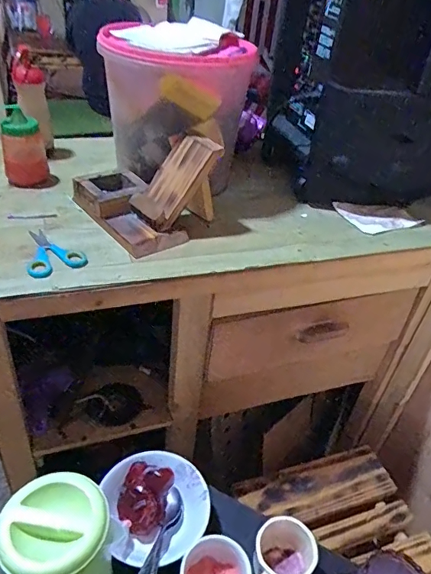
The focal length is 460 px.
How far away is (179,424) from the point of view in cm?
84.6

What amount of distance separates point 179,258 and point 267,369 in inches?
11.81

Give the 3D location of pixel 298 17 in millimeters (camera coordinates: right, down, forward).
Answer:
(147, -477, 815)

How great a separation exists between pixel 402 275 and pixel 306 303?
0.626 ft

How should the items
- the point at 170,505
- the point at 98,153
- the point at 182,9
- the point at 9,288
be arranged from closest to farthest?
the point at 9,288 → the point at 170,505 → the point at 98,153 → the point at 182,9

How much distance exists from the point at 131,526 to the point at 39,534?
19.7cm

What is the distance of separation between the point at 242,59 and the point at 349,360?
59.8 cm

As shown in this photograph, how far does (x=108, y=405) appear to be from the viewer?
2.798ft

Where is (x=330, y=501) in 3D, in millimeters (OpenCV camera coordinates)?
(212, 397, 848)

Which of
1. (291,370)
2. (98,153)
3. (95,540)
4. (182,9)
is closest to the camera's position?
(95,540)

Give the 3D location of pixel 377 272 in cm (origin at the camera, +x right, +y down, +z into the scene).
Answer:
(27.5, -2.4, 77.9)

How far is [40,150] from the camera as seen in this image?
80.7cm

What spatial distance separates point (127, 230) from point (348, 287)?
378mm

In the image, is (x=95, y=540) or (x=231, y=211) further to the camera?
(x=231, y=211)

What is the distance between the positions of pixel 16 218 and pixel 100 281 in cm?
21.3

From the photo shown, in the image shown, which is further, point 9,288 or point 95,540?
point 9,288

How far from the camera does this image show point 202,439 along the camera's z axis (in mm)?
973

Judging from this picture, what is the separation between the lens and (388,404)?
3.334 ft

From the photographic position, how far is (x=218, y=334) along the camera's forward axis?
2.433 ft

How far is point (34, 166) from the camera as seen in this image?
0.805 m

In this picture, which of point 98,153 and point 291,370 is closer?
point 291,370

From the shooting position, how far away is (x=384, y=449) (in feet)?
3.425

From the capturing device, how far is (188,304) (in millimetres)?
686
